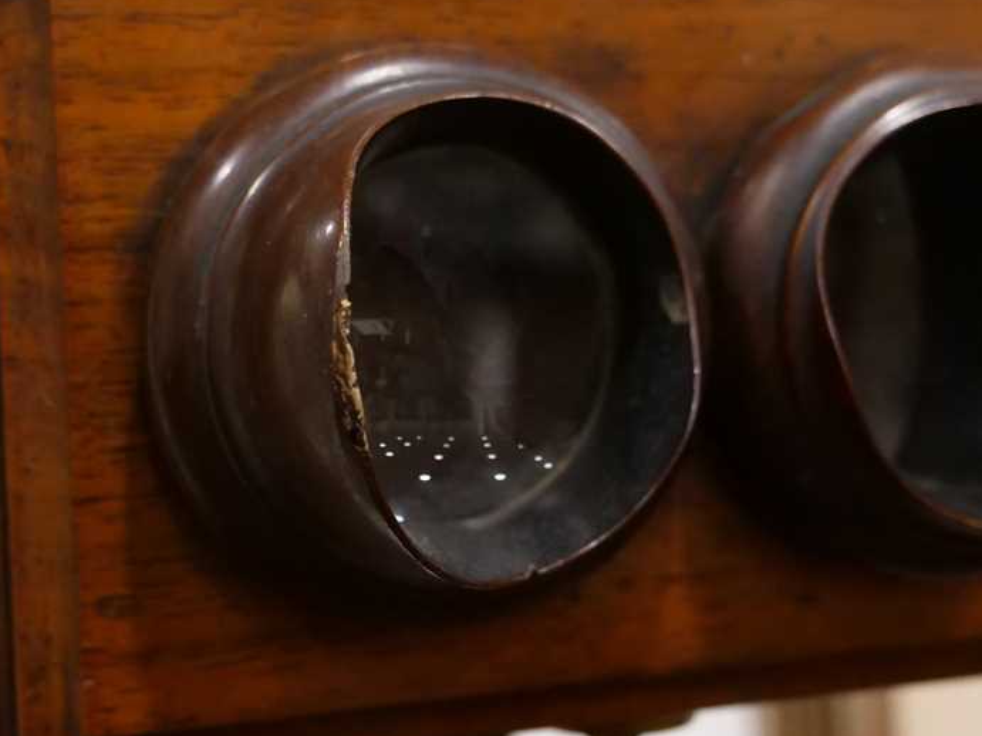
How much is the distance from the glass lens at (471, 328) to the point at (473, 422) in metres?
0.012
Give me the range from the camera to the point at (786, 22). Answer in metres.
0.368
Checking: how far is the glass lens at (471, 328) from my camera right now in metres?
0.341
